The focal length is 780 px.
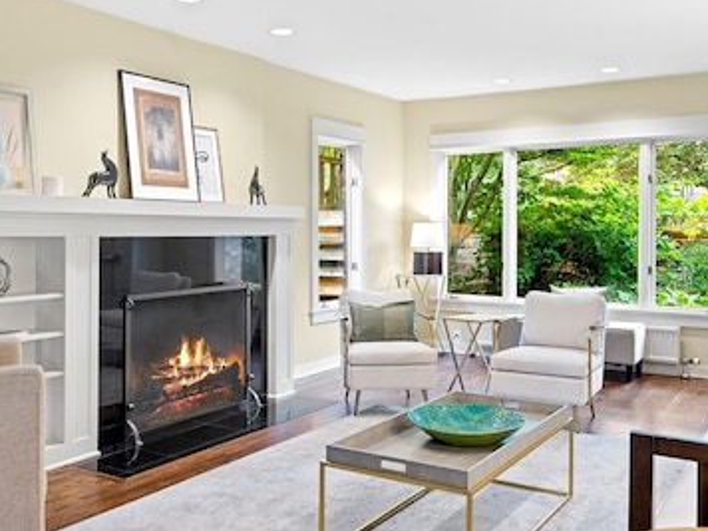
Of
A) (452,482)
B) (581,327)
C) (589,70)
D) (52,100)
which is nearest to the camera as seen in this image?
(452,482)

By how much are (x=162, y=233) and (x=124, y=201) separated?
40cm

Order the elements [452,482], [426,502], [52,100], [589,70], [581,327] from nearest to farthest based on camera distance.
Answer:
[452,482]
[426,502]
[52,100]
[581,327]
[589,70]

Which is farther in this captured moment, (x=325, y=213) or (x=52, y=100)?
(x=325, y=213)

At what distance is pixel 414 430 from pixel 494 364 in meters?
1.88

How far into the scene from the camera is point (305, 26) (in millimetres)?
4782

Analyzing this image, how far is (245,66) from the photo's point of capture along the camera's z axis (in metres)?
5.52

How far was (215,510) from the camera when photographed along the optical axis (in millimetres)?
3347

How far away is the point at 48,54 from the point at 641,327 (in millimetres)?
4898

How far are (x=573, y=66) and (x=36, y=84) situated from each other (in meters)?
3.93

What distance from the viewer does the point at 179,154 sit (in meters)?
4.91

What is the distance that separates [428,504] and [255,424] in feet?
5.34

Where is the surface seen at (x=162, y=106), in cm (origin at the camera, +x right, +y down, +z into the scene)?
(-121, -100, 481)

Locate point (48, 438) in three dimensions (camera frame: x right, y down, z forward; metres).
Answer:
(-1.56, 0.88, 3.98)

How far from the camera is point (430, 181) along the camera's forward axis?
7583 mm

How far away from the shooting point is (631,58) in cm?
573

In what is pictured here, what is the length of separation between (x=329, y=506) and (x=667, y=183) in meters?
4.57

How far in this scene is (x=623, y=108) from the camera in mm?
6626

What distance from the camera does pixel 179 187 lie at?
4.89m

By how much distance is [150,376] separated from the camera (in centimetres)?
457

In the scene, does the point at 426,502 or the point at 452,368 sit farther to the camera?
the point at 452,368

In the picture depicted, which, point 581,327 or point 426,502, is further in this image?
point 581,327

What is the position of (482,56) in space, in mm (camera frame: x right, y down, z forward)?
(933, -1525, 5611)
